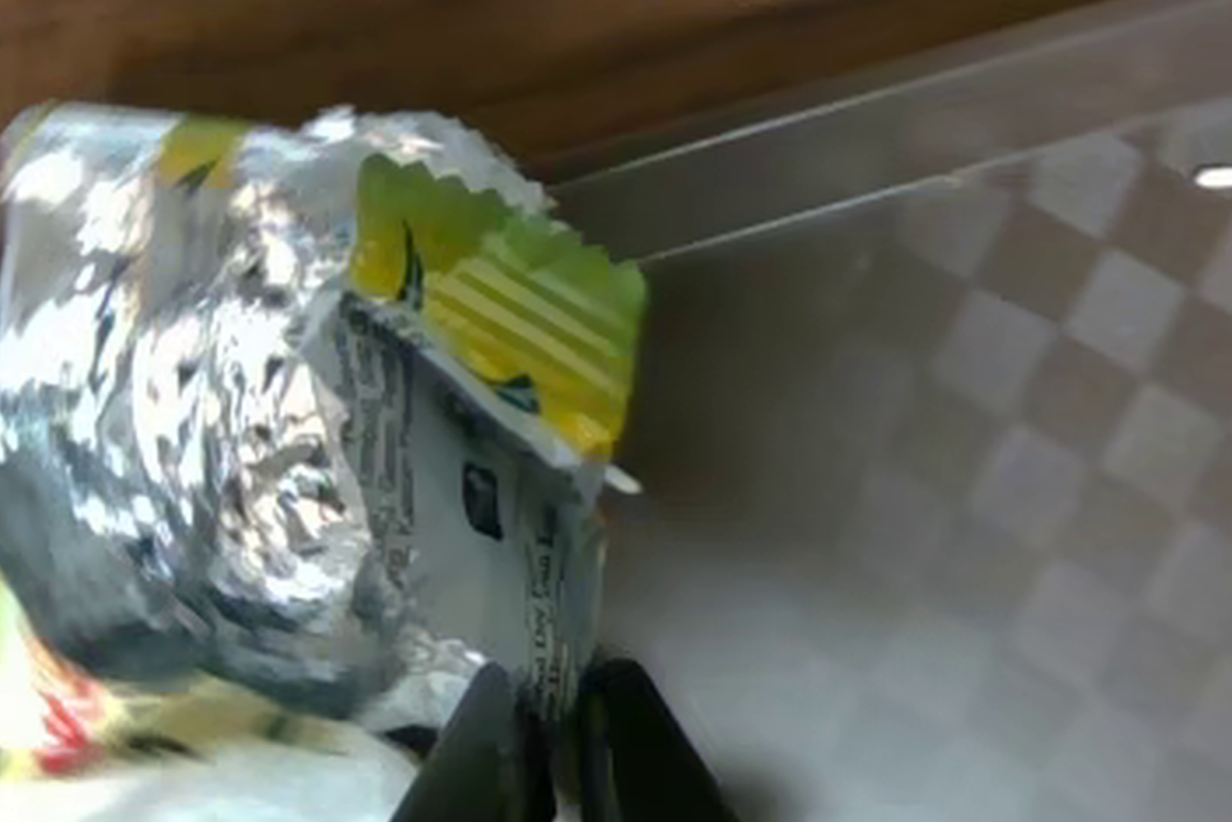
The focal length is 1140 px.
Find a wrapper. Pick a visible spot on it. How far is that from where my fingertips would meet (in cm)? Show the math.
Where the fingertips would meet: at (550, 718), depth ~ 9.5 cm
Wrapper: at (260, 522), depth ~ 9.1 cm
Forward = object depth - fingertip depth = 9.1 - 9.5 = -0.4 cm
Right of the fingertips ~ -2.3 cm
Down from the fingertips ~ -1.7 cm
Straight-line distance = sqrt(forward**2 + right**2 + down**2) = sqrt((-0.4)**2 + (-2.3)**2 + (-1.7)**2) = 2.9 cm
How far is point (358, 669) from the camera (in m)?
0.097
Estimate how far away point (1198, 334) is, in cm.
14.3
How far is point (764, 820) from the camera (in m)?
0.142
